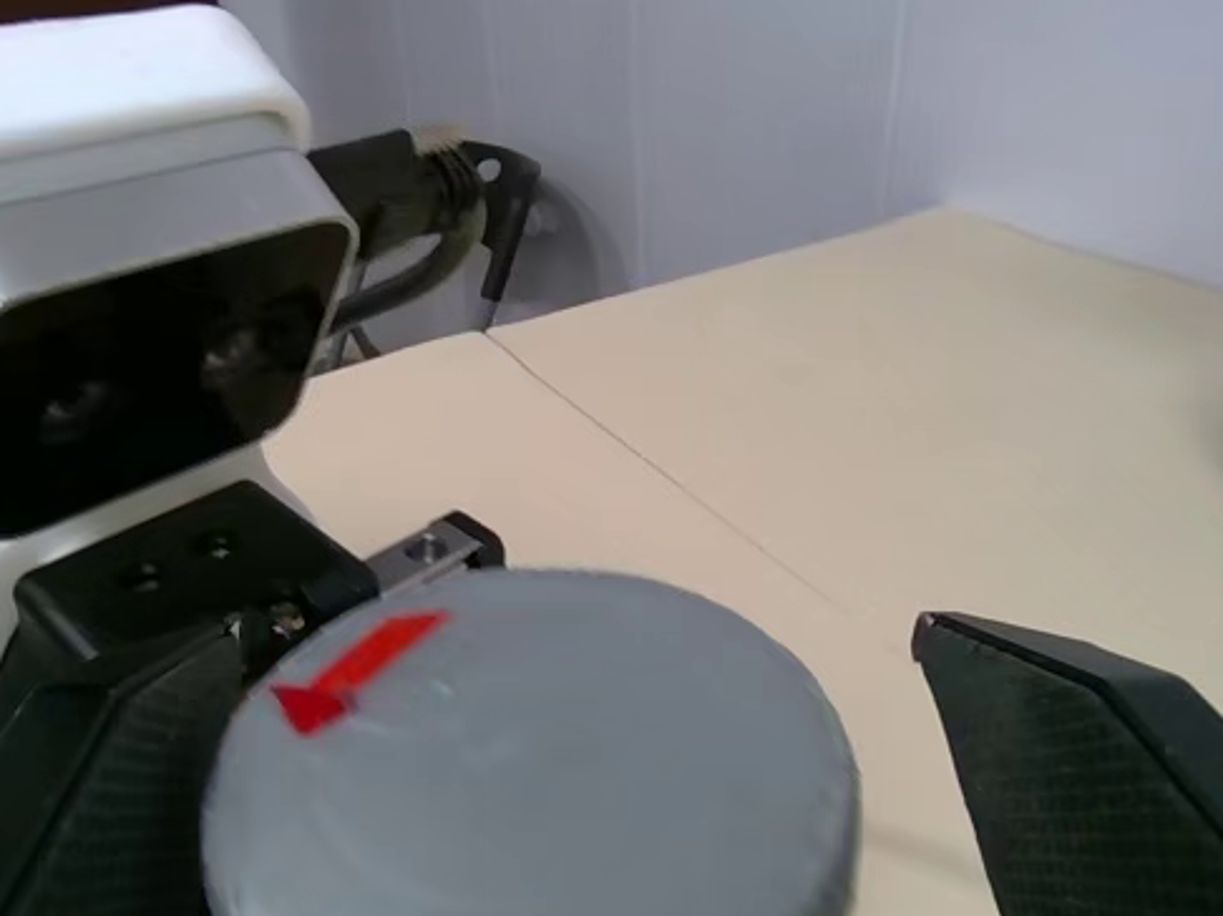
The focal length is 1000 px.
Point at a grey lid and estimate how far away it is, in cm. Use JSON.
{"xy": [539, 887], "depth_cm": 6.3}
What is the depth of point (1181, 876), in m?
0.064
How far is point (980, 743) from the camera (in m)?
0.089
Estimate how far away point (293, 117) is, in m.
0.102
